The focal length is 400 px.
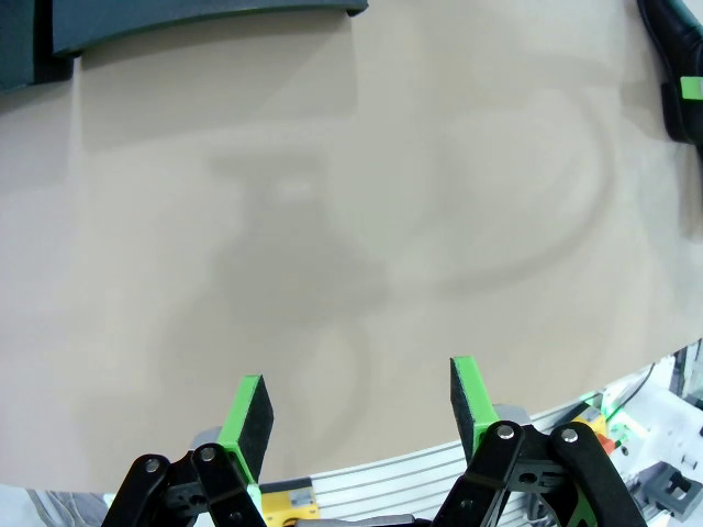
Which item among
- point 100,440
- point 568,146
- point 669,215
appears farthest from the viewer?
point 669,215

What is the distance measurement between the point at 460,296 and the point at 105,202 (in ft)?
0.996

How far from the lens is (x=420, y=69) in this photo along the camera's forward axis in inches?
11.60

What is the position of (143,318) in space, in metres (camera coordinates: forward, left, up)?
(0.285, 0.167, -0.039)

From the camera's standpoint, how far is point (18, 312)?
0.840 ft

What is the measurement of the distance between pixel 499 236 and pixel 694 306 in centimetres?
40.8

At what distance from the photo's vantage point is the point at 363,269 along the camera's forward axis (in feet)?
1.037

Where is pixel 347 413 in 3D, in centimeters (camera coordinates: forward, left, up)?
(33.8, 0.5, -12.7)

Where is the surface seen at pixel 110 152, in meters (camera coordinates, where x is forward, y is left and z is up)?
(0.255, 0.185, 0.090)

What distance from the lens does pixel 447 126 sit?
1.014 feet

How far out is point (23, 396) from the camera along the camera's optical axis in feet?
0.878

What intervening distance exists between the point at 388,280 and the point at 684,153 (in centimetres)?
45.1

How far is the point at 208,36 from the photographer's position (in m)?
0.254

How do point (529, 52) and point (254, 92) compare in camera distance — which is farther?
point (529, 52)

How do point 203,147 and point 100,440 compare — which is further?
point 100,440

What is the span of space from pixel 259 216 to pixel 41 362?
24.0 centimetres

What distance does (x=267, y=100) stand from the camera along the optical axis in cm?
27.5

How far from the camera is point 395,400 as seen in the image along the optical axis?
34.6 cm

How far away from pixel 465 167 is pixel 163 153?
242mm

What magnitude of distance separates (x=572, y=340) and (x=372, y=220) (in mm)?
261

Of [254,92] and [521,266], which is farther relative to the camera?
[521,266]

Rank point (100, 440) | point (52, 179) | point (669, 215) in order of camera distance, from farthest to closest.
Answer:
1. point (669, 215)
2. point (100, 440)
3. point (52, 179)

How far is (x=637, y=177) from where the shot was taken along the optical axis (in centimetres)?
36.7
